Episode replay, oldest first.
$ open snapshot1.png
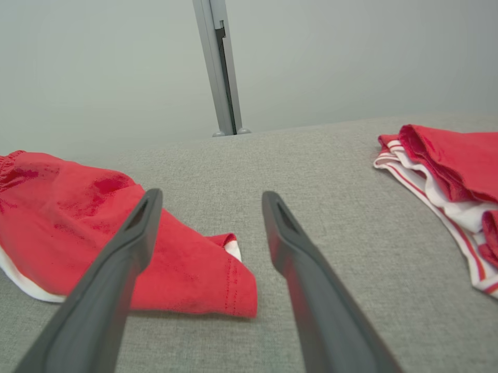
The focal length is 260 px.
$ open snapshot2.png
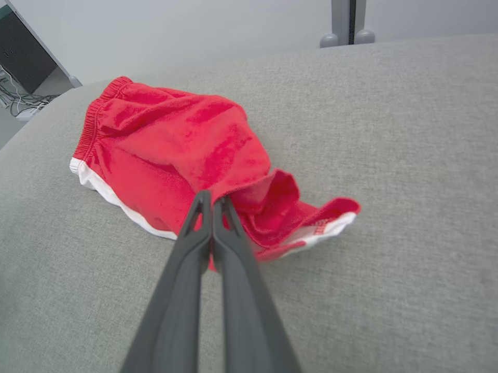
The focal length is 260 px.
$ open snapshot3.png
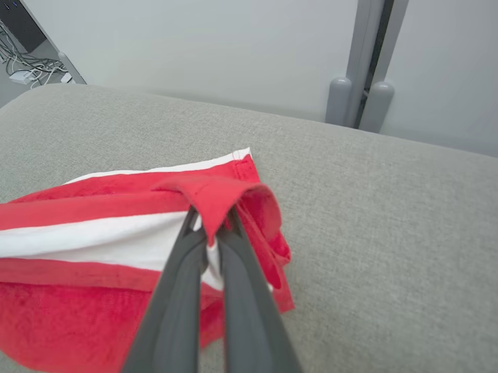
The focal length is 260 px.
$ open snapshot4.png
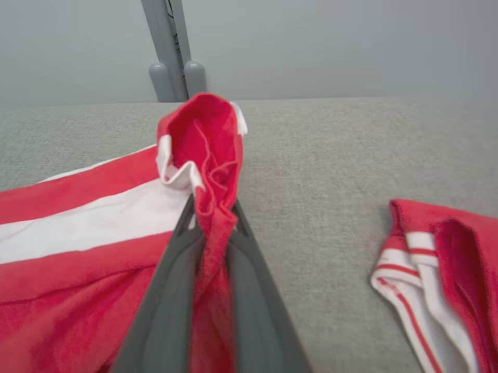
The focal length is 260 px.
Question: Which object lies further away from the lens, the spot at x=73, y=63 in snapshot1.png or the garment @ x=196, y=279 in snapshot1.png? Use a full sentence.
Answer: Between the spot at x=73, y=63 in snapshot1.png and the garment @ x=196, y=279 in snapshot1.png, the greater distance from the camera belongs to the spot at x=73, y=63 in snapshot1.png.

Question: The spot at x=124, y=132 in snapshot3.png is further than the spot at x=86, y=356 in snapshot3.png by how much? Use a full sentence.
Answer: Depth-wise, the spot at x=124, y=132 in snapshot3.png exceeds the spot at x=86, y=356 in snapshot3.png by 0.152 metres.

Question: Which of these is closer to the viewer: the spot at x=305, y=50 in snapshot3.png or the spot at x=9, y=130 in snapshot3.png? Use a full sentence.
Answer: Between the spot at x=9, y=130 in snapshot3.png and the spot at x=305, y=50 in snapshot3.png, the nearer to the camera turns out to be the spot at x=9, y=130 in snapshot3.png.

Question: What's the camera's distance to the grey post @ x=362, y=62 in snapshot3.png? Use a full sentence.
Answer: Along the camera's viewing axis, the grey post @ x=362, y=62 in snapshot3.png is 0.461 metres out.

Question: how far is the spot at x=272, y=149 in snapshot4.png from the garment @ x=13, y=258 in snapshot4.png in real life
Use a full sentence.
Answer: The distance of the garment @ x=13, y=258 in snapshot4.png from the spot at x=272, y=149 in snapshot4.png is about 0.190 metres.

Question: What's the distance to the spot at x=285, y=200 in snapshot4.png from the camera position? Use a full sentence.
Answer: By my estimate, the spot at x=285, y=200 in snapshot4.png is 0.173 metres from the camera.

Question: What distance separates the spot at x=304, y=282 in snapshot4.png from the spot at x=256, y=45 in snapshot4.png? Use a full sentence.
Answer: distance from the spot at x=304, y=282 in snapshot4.png to the spot at x=256, y=45 in snapshot4.png is roughly 0.425 metres

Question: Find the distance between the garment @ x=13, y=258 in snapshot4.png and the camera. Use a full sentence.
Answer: The distance from the camera to the garment @ x=13, y=258 in snapshot4.png comes out to 0.137 metres.

